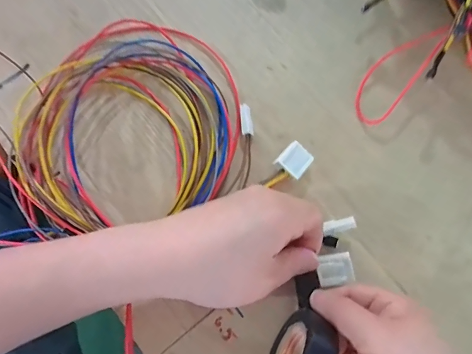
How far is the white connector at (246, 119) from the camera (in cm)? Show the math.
Edge pixels: (244, 103), (247, 134)
Actual size: about 2.6 cm
Size in pixels = sqrt((247 - 244)^2 + (134 - 103)^2) = 31 px
Focal length: about 350 px
Depth = focal length * actual size / size in pixels = 350 * 2.6 / 31 = 29.4 cm
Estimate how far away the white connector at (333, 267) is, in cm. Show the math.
Edge pixels: (317, 273), (353, 266)
Actual size: about 2.6 cm
Size in pixels = sqrt((353 - 317)^2 + (273 - 266)^2) = 37 px
Depth = focal length * actual size / size in pixels = 350 * 2.6 / 37 = 24.6 cm
